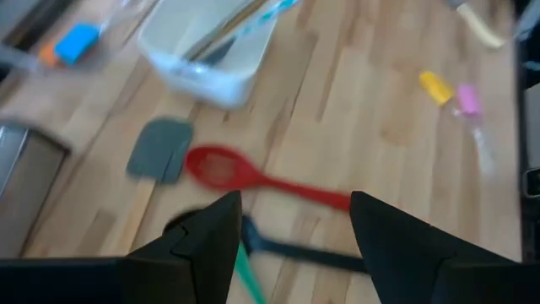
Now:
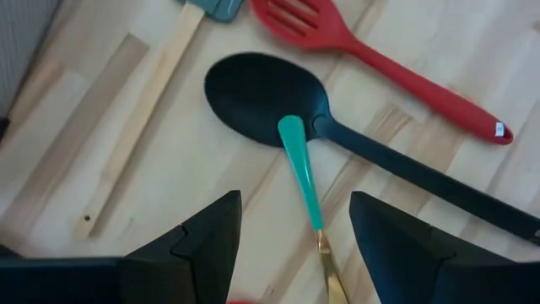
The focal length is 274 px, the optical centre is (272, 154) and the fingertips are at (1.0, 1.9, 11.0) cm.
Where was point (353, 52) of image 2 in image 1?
[266, 183]
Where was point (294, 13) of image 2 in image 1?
[219, 168]
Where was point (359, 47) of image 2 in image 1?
[269, 178]
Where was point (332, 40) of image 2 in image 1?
[249, 179]
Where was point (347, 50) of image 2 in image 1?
[261, 182]
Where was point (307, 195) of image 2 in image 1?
[257, 299]
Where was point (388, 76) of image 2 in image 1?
[293, 194]
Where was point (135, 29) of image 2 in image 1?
[104, 205]
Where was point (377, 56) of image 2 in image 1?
[284, 181]
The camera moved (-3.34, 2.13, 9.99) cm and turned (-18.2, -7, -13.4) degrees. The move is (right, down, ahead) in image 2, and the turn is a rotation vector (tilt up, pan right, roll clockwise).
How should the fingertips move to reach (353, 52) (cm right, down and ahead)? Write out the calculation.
Same point in image 1: (266, 183)
Lens distortion: small
Without the rotation = (266, 183) rotated by (18.2, 7, 13.4) degrees = (303, 97)
Parallax in x = 303 − 353 = -50 px
Pixels from centre = 303 − 272 = 31 px
Depth = (focal length × move right − pixels from centre × move ahead) ÷ parallax = (274 × (-3.34) − 31 × 9.99) ÷ (-50) = (-915.16 − 309.69) ÷ (-50) = -1224.85 ÷ (-50) = 24.5 cm
Right of the camera = (x − centre x) × depth ÷ focal length = (353 − 272) × 24.5 ÷ 274 = 7.2 cm
Down from the camera = (y − centre y) × depth ÷ focal length = (52 − 154) × 24.5 ÷ 274 = -9.1 cm
From the fingertips = (right, down, depth) − fingertips = (7.2, -9.1, 24.5) − (1.0, 1.9, 11.0) = (6.2, -11.0, 13.5) cm
If I closed now, would that point be between the fingertips? no
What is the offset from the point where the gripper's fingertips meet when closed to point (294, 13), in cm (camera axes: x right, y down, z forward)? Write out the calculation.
Same point in image 1: (219, 168)
Lens distortion: small
Without the rotation = (219, 168) rotated by (18.2, 7, 13.4) degrees = (260, 71)
Parallax in y = 71 − 13 = 58 px
Pixels from centre = 71 − 154 = -83 px
Depth = (focal length × move down − pixels from centre × move ahead) ÷ parallax = (274 × 2.13 − (-83) × 9.99) ÷ 58 = (583.62 − (-829.17)) ÷ 58 = 1412.79 ÷ 58 = 24.4 cm
Right of the camera = (x − centre x) × depth ÷ focal length = (294 − 272) × 24.4 ÷ 274 = 2.0 cm
Down from the camera = (y − centre y) × depth ÷ focal length = (13 − 154) × 24.4 ÷ 274 = -12.6 cm
From the fingertips = (right, down, depth) − fingertips = (2.0, -12.6, 24.4) − (1.0, 1.9, 11.0) = (1.0, -14.5, 13.4) cm
If I closed now, would that point be between the fingertips? no
